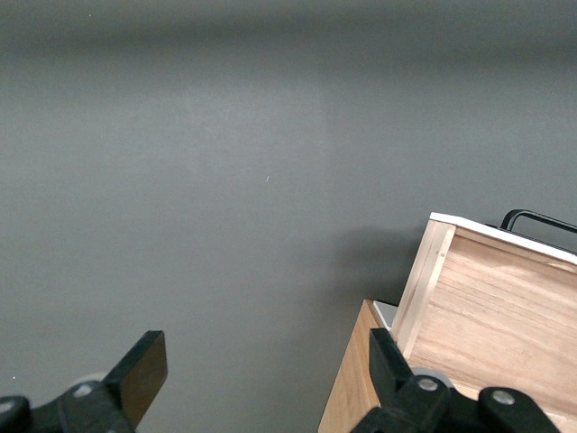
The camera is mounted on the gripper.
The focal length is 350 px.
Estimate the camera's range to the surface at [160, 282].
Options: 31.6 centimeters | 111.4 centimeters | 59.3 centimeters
59.3 centimeters
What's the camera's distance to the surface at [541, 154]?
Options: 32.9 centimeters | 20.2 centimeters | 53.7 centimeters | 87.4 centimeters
53.7 centimeters
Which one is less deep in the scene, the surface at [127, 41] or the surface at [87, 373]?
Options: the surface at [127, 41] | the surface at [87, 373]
the surface at [127, 41]
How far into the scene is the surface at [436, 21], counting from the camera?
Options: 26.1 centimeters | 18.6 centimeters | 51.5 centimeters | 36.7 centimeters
51.5 centimeters
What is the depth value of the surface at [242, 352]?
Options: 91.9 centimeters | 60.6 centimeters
60.6 centimeters
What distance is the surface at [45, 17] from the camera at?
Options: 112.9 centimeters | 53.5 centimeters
53.5 centimeters
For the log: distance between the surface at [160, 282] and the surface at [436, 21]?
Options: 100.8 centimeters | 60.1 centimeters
60.1 centimeters
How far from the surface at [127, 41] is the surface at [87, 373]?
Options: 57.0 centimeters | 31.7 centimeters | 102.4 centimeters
57.0 centimeters
